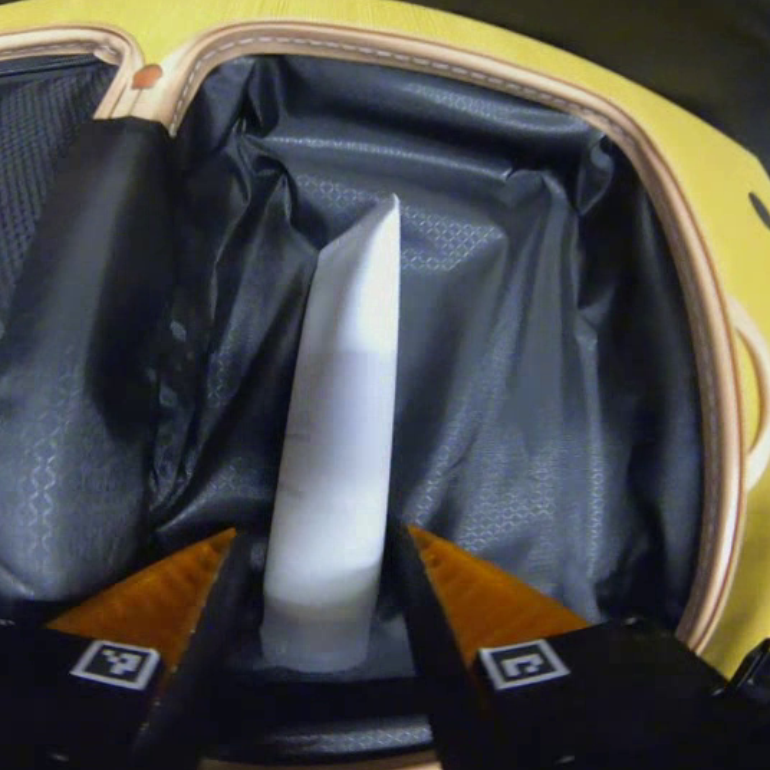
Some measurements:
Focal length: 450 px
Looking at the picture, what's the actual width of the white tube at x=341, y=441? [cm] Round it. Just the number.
3
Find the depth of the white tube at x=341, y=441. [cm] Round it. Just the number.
13
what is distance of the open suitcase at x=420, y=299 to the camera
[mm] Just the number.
181
